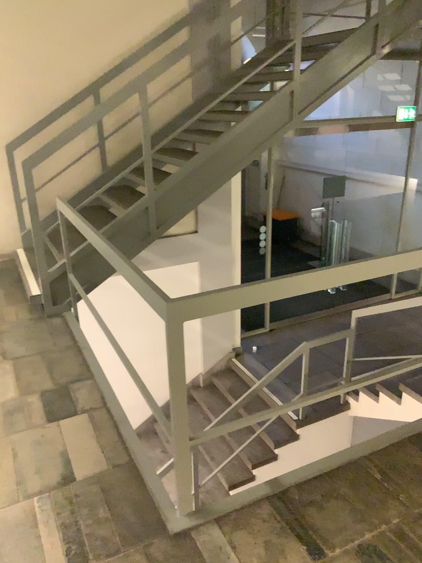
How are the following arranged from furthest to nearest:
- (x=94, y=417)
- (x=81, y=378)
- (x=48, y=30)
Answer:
(x=48, y=30) > (x=81, y=378) > (x=94, y=417)

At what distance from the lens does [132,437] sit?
217cm

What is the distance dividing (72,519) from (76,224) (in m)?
1.43

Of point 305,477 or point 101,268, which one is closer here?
point 305,477

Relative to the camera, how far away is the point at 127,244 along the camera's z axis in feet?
11.8

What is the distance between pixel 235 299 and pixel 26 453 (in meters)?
1.27

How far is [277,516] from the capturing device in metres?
1.78

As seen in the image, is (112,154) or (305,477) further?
(112,154)

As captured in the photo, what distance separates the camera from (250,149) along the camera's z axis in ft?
12.6

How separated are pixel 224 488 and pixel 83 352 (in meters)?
1.47

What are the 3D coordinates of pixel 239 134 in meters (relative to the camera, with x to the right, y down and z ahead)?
(0.24, -1.13, 3.77)

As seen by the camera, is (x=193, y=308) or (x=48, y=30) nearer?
(x=193, y=308)

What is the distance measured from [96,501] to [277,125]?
3.10 meters

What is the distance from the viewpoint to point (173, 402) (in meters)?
1.63

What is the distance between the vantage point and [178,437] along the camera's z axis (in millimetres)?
1686

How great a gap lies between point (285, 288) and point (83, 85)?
367 cm

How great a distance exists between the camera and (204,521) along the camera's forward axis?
177 cm

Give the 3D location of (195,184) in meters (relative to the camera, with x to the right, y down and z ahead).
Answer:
(-0.11, -0.72, 3.71)

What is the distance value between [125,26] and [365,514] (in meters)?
4.53

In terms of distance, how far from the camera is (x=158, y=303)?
5.26ft

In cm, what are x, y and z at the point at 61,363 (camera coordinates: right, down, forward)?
(-92, 54, 289)

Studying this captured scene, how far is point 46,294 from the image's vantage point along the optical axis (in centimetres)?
355

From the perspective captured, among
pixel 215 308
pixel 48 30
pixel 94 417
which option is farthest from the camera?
pixel 48 30
